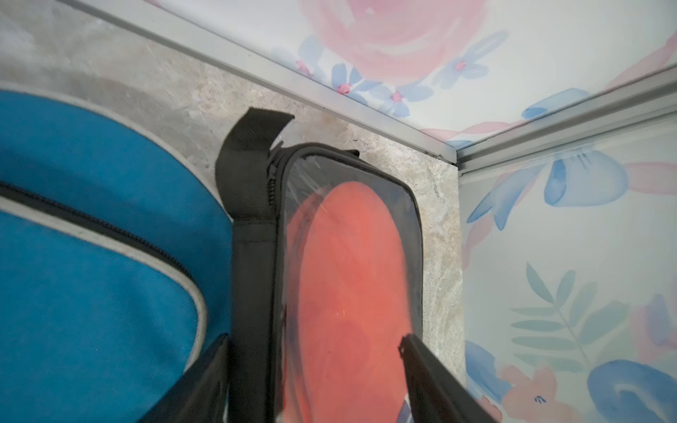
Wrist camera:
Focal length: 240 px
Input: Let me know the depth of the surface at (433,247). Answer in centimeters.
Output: 25.7
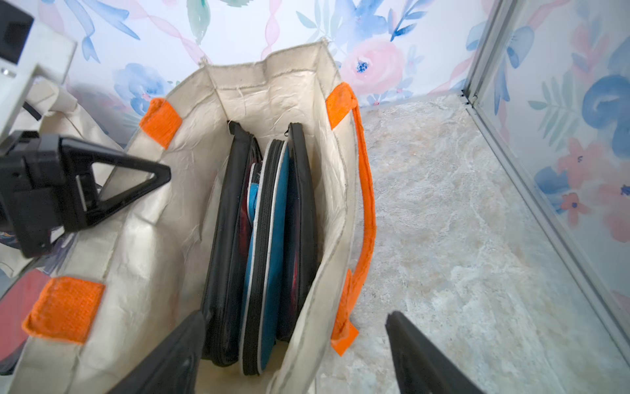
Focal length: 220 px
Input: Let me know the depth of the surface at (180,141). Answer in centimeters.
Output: 23.4
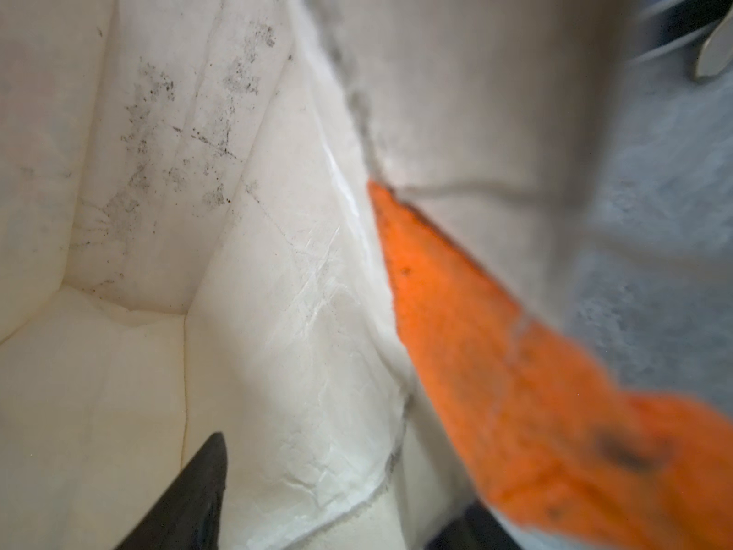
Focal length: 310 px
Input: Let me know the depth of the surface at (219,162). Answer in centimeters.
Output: 26.4
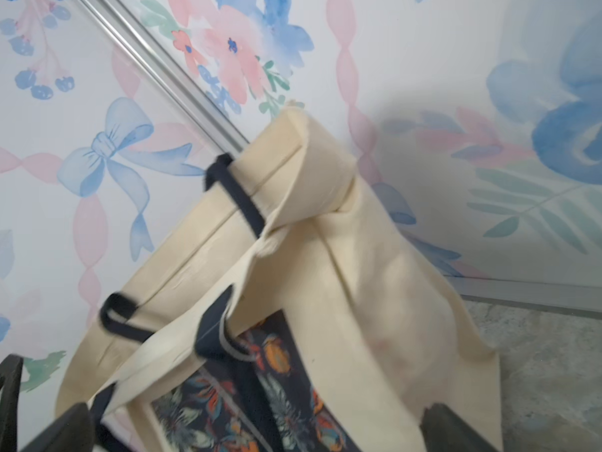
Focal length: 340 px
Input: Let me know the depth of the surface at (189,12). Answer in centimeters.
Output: 35.1
